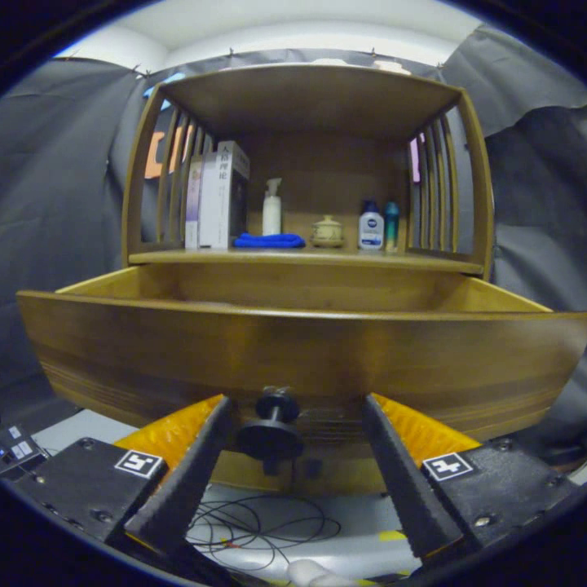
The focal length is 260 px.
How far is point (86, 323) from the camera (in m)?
0.140
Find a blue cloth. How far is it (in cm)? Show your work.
Location: (280, 241)
Opposite edges: (236, 240), (302, 240)
Apparent span = 302 − 236 = 66 px
True span ≈ 13.6 cm
Distance from the camera = focal length × true span / apparent span = 260 × 13.6 / 66 = 53.6 cm
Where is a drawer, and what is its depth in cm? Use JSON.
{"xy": [164, 335], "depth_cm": 13.9}
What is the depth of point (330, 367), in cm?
14.0
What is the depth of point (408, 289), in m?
0.380
